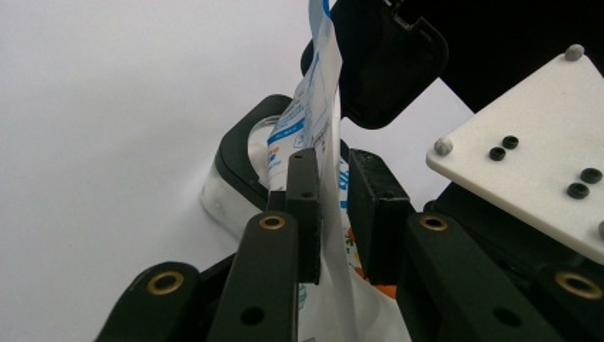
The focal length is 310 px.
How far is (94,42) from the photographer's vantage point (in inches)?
10.19

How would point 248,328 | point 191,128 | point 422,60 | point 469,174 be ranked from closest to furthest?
point 248,328 < point 469,174 < point 422,60 < point 191,128

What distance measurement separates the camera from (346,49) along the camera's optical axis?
0.19 metres

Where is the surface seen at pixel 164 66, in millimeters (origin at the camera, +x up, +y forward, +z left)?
(95, 278, 124)

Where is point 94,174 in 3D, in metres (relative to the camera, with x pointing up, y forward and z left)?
(-0.002, 0.214, 0.144)

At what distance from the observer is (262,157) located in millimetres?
181

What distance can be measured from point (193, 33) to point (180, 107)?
0.308ft

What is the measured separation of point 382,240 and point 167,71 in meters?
0.26

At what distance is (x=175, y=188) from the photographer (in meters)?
0.23

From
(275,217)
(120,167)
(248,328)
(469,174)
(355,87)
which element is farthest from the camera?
(120,167)

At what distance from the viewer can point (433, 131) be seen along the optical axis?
406 mm

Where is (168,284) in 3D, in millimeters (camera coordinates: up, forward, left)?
(-22, 60, 26)

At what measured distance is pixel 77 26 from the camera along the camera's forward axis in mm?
258

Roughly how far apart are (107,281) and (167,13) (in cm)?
25.4

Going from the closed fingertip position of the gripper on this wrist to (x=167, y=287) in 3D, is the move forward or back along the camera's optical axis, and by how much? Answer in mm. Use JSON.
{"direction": "back", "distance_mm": 53}

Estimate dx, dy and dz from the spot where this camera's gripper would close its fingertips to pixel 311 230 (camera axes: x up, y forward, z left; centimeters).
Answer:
(-1.4, -3.0, 0.7)

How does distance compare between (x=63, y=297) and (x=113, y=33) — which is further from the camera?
(x=113, y=33)

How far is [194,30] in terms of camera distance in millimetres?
312

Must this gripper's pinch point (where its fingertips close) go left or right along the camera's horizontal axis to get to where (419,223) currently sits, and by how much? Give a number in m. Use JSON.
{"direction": "right", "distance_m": 0.018}

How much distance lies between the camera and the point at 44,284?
17.7 cm

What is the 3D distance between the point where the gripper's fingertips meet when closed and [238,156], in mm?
78

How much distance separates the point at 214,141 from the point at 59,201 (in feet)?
0.38

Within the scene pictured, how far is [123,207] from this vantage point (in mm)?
212

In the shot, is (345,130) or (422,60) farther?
(345,130)

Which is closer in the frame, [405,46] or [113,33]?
[405,46]

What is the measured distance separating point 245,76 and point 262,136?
14.8 cm

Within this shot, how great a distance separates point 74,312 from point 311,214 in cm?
17.9
